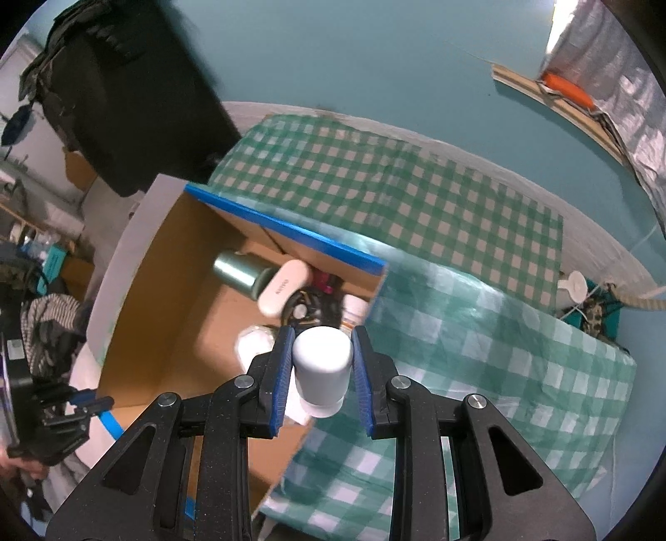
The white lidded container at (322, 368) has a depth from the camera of 10 cm.
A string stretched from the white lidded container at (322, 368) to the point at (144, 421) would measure 7 cm.
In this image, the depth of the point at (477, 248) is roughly 61 cm.
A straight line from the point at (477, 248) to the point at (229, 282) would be 63 cm long.
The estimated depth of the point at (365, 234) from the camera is 65 cm.
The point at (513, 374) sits 22 cm from the camera.
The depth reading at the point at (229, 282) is 28 cm.
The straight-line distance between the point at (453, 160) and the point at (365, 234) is 38 cm.
